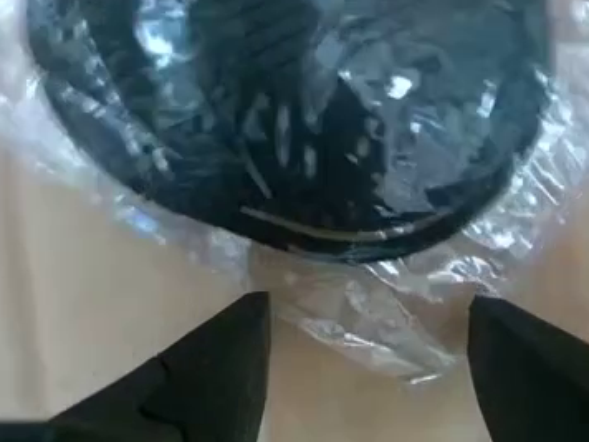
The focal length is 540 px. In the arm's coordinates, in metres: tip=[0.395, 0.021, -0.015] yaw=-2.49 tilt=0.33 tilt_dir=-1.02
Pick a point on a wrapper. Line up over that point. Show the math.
Wrapper: at (369, 310)
Spot straight below the gripper: (369, 312)
Offset right in the image: about 0.000 m
Offset up in the image: about 0.001 m
Image right, in the arm's axes = (cos(yaw), sin(yaw)) = (cos(-2.49), sin(-2.49)) = (-0.795, -0.606)
Image up, in the arm's axes = (-sin(yaw), cos(yaw)) = (0.606, -0.795)
Move = offset right * image right + offset up * image up = 0.000 * (-0.795, -0.606) + 0.001 * (0.606, -0.795) = (0.001, -0.001) m
Target = tip + move = (0.395, 0.021) + (0.001, -0.001) = (0.396, 0.020) m
Distance to move = sqrt(0.001^2 + (-0.001)^2) = 0.001 m
Lined up before moving (within 0.02 m)? 0.001 < 0.02, so yes
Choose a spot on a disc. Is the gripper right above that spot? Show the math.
Disc: at (287, 70)
Spot straight below the gripper: (369, 312)
Offset right in the image: about -0.016 m
Offset up in the image: about 0.045 m
Image right, in the arm's axes = (cos(yaw), sin(yaw)) = (cos(-2.49), sin(-2.49)) = (-0.795, -0.606)
Image up, in the arm's axes = (-sin(yaw), cos(yaw)) = (0.606, -0.795)
Move = offset right * image right + offset up * image up = -0.016 * (-0.795, -0.606) + 0.045 * (0.606, -0.795) = (0.040, -0.026) m
Target = tip + move = (0.395, 0.021) + (0.040, -0.026) = (0.435, -0.005) m
Distance to move = sqrt(0.040^2 + (-0.026)^2) = 0.048 m
Lined up (within 0.02 m)? 0.048 >= 0.02, so no
